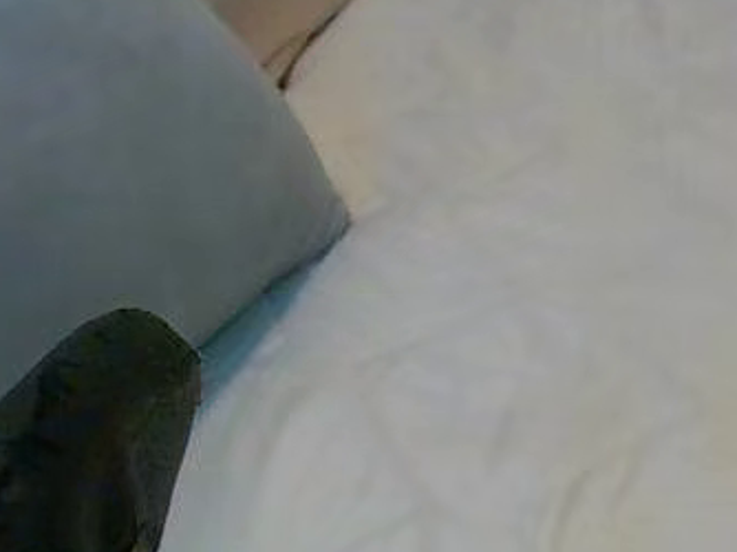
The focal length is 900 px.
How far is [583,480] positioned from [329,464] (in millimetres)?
100

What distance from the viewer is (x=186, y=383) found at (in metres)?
0.101

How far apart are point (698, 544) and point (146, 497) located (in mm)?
248

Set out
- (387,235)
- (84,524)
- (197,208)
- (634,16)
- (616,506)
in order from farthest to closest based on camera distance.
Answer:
(634,16) → (387,235) → (197,208) → (616,506) → (84,524)

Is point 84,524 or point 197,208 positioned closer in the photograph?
point 84,524

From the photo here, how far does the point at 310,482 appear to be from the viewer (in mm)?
352

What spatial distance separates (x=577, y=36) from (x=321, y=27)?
0.697 ft

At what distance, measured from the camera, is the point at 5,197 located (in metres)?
0.331

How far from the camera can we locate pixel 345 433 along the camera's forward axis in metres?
0.368

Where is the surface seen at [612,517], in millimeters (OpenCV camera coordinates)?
(84, 84, 304)

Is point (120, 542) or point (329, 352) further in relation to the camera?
point (329, 352)

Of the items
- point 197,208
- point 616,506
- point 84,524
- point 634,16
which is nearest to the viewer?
point 84,524

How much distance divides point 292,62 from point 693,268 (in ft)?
1.262

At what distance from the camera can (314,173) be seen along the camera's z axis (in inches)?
17.70

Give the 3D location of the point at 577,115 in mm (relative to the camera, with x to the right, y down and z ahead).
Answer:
(125, -95, 532)

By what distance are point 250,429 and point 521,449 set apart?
0.118 m

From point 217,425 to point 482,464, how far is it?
12.2 centimetres

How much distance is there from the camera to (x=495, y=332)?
1.298 feet

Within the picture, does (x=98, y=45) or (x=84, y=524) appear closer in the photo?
(x=84, y=524)

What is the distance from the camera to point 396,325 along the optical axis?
41.6 cm

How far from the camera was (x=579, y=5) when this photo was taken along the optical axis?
66.1cm

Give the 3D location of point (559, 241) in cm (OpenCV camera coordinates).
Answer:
(9.4, -1.6, 43.6)

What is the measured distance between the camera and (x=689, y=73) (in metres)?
0.542
